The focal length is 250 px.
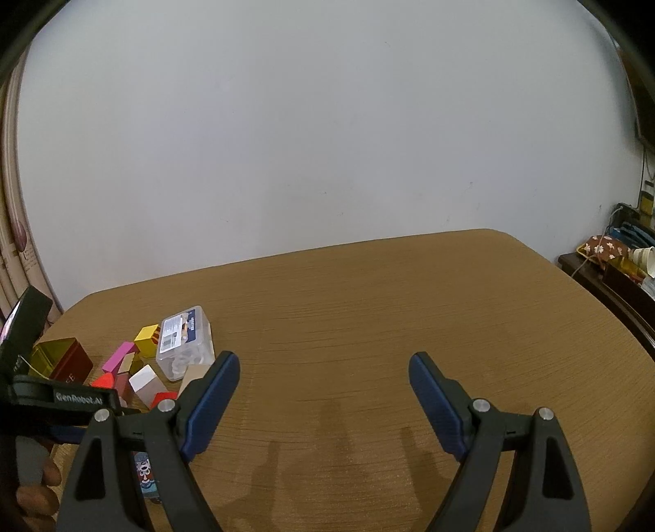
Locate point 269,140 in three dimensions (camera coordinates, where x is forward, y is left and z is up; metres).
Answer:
(0.397, 0.097, 0.249)

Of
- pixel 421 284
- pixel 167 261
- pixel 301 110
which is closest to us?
pixel 421 284

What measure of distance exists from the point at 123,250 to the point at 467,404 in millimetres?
710

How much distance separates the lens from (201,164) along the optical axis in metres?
0.41

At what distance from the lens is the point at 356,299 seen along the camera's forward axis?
30.0 centimetres

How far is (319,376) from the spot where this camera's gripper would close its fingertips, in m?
0.09

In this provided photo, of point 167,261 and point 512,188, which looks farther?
point 167,261

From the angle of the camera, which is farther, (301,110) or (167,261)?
(167,261)

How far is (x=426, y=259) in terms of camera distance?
360 mm

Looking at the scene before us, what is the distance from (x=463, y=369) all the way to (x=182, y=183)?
543 millimetres

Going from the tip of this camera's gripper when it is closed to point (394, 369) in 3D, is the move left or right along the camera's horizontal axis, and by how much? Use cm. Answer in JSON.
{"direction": "right", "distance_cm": 6.0}

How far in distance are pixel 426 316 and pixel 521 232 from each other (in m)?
0.44

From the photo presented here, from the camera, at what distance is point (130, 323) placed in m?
0.34

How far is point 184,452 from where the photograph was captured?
0.170 ft

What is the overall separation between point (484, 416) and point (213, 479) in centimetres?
17.1

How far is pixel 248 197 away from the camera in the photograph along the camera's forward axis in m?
0.44

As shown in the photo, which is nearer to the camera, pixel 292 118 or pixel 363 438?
pixel 363 438

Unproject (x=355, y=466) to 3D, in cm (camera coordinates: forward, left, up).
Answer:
(12.9, -2.1, -12.2)

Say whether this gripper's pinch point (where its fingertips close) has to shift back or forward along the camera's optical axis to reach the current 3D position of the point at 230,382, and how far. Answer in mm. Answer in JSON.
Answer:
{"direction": "back", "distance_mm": 33}

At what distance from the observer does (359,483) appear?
4.61 inches

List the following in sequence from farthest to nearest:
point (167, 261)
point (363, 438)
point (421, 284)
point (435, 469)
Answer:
point (167, 261) → point (421, 284) → point (363, 438) → point (435, 469)

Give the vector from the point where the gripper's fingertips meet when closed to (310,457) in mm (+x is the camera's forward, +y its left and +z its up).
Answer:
(10, 10, -84)

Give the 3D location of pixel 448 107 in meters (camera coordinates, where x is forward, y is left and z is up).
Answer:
(0.352, -0.241, 0.328)

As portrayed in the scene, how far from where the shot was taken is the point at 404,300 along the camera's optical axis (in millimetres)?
280

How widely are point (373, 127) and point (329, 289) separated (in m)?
0.30

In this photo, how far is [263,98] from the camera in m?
0.36

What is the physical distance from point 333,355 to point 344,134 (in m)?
0.37
